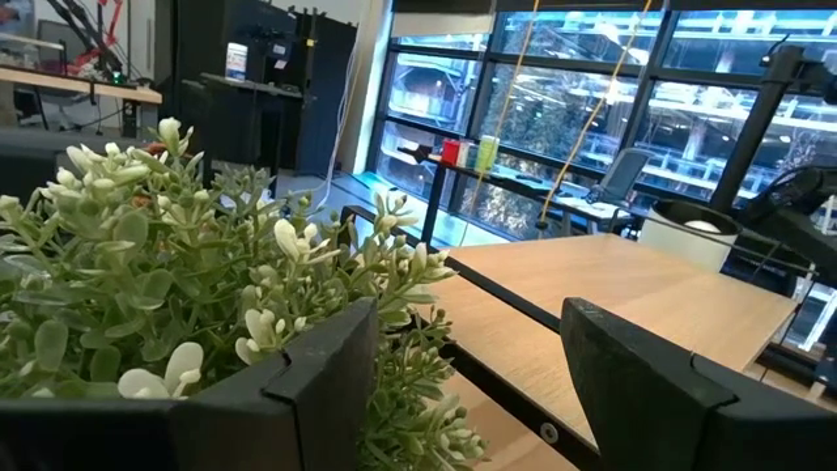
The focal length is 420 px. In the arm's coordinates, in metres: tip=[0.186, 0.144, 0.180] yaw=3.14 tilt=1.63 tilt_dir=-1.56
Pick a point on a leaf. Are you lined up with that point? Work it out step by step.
Leaf: at (50, 335)
Where the gripper would land if lowered straight down: (420, 443)
Error right in the picture: about -0.095 m
Error up in the picture: about -0.012 m (as if seen from straight overhead; perspective puts the point's pixel above the landing spot)
Picture right, in the arm's axes = (cos(yaw), sin(yaw)) = (cos(3.14), sin(3.14)) = (-1.000, 0.002)
Picture up, in the arm's axes = (-sin(yaw), cos(yaw)) = (-0.002, -1.000)
Move = error right * picture right + error up * picture up = -0.095 * (-1.000, 0.002) + (-0.012) * (-0.002, -1.000) = (0.095, 0.012) m
New position = tip + move = (0.186, 0.144) + (0.095, 0.012) = (0.281, 0.156) m
Length of the move = sqrt(0.095^2 + 0.012^2) = 0.096 m
Lined up (within 0.02 m)? 0.096 >= 0.02, so no
